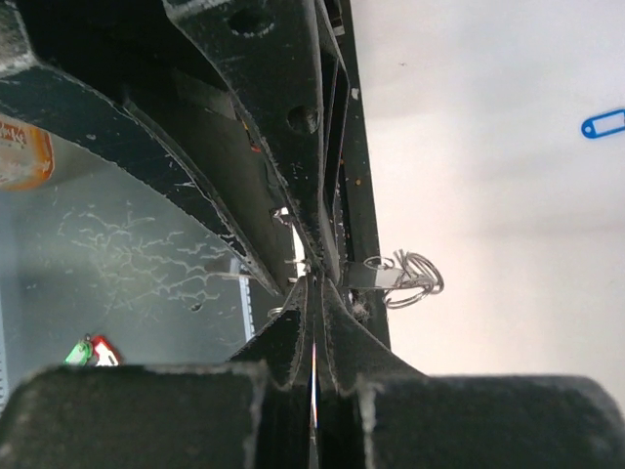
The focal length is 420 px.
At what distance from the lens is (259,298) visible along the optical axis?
485mm

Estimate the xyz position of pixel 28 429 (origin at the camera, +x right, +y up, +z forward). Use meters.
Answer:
(-0.020, -0.014, 0.030)

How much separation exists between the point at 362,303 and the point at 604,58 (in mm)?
359

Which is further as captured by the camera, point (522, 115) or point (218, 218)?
point (522, 115)

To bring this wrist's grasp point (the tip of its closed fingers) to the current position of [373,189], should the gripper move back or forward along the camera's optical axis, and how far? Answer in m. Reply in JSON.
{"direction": "forward", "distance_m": 0.321}

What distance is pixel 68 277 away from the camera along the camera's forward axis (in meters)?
0.53

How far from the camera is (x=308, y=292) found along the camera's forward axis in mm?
121

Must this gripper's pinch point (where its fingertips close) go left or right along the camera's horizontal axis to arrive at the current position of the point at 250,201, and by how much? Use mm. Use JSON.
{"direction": "left", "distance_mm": 22}

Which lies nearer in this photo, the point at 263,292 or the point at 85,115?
the point at 85,115

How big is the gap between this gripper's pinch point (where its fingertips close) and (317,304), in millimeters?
38

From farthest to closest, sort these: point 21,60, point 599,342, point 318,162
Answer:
point 599,342 > point 318,162 > point 21,60

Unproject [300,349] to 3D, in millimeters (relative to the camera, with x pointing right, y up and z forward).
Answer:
(-2, -22, 82)

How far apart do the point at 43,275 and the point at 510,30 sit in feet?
2.06

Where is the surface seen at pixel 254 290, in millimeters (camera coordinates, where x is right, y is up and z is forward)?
(-67, -65, 487)

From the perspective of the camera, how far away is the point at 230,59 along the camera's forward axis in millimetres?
75

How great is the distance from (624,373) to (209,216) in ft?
1.57

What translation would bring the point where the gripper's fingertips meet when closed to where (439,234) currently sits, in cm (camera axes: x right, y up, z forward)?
(13.8, 1.6, 30.7)

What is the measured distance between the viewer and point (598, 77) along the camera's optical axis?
1.402 ft

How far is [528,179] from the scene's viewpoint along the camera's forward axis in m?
0.44

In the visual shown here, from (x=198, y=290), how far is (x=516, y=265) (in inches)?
14.02

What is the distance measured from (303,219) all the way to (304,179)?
1.6 centimetres

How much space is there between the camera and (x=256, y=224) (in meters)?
0.14

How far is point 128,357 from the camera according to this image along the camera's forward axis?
1.693 ft

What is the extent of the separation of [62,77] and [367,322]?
0.43 meters

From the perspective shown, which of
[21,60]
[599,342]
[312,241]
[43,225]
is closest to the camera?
[21,60]

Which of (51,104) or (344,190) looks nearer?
(51,104)

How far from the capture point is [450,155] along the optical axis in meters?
0.46
